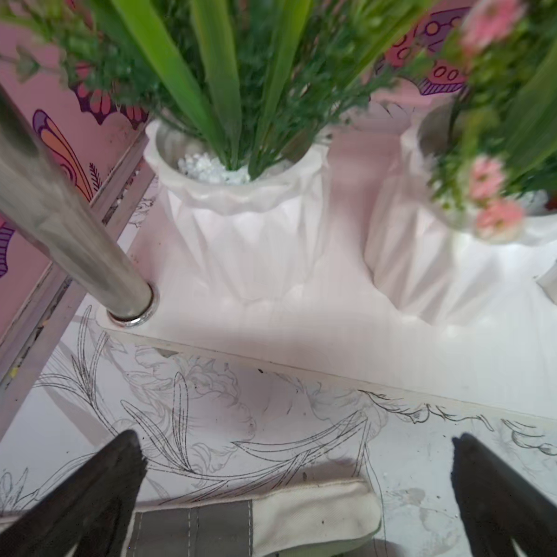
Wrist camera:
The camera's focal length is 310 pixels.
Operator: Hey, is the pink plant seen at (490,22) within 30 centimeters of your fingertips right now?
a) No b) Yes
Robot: b
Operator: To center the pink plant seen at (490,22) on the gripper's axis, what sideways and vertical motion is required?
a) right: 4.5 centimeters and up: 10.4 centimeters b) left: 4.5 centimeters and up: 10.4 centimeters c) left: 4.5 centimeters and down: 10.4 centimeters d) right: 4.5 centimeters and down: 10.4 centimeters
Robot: a
